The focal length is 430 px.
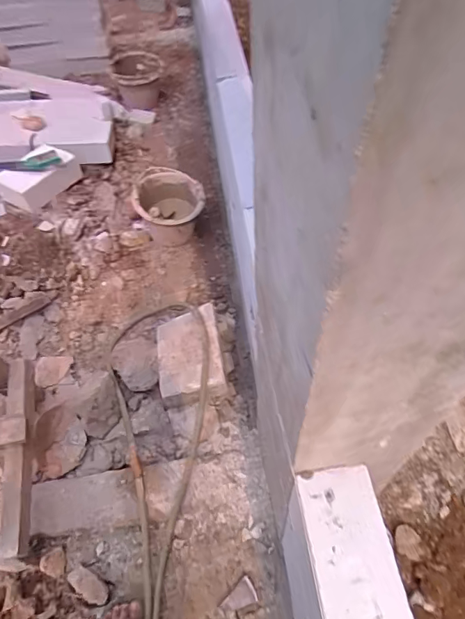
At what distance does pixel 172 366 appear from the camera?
1.281m

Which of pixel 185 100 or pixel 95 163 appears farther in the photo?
pixel 185 100

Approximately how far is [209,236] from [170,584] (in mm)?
1077

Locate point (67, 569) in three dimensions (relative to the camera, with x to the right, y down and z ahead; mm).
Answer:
(-409, 645, 1053)

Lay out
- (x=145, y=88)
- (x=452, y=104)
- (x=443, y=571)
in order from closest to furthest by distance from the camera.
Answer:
(x=452, y=104)
(x=443, y=571)
(x=145, y=88)

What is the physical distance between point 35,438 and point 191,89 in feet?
5.369

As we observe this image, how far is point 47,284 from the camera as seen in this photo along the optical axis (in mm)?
1453

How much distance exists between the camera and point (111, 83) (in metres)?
1.852

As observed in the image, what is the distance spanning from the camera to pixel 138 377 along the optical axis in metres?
1.289

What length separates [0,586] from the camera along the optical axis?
0.996 meters

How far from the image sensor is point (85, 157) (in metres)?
1.691

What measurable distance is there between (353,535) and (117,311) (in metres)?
1.127

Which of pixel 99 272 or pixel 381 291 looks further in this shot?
pixel 99 272

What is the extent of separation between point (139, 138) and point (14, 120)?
0.505 meters

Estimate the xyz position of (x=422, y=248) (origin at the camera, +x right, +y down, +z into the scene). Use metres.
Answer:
(0.109, -0.035, 0.244)

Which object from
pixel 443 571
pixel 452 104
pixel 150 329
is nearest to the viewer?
pixel 452 104

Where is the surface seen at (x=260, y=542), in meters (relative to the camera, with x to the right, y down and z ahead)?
(0.070, 0.577, 1.051)

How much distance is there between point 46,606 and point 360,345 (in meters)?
1.073

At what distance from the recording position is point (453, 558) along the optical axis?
102.3 cm

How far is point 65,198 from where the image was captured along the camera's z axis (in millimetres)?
1551

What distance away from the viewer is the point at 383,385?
390 mm

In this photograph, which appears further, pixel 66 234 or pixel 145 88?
pixel 145 88

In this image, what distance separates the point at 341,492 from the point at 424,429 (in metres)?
0.144
